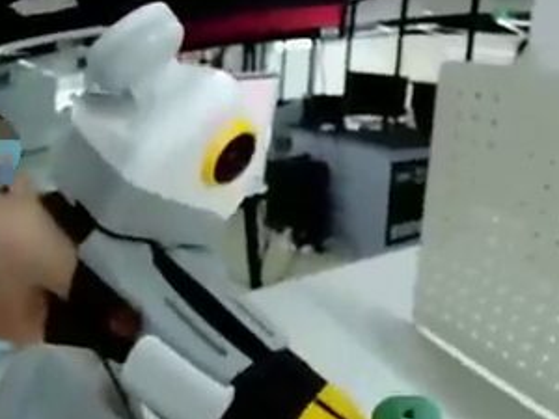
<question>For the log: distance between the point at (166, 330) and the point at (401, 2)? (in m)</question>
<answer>Approximately 5.15 meters.</answer>
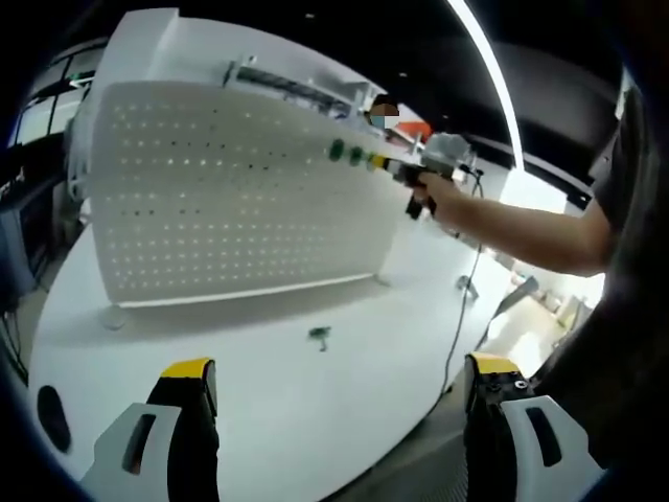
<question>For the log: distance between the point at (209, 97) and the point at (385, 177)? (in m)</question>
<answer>Approximately 0.41 meters.</answer>
